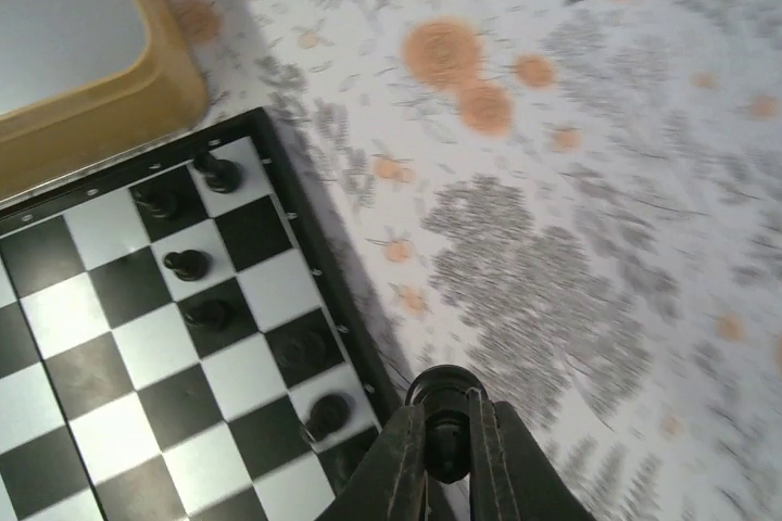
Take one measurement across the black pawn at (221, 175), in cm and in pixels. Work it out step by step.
Real size ≈ 2.5 cm
Edge pixels: (192, 163), (239, 183)
Apparent size = sqrt((239 - 192)^2 + (183 - 163)^2) = 51 px
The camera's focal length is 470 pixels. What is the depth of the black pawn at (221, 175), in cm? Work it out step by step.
Distance = focal length * real size / apparent size = 470 * 2.5 / 51 = 23.0 cm
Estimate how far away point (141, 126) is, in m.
0.233
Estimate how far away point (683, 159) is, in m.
0.278
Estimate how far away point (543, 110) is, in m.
0.274
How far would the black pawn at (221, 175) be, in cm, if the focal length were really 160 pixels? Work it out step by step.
Distance = focal length * real size / apparent size = 160 * 2.5 / 51 = 7.8 cm
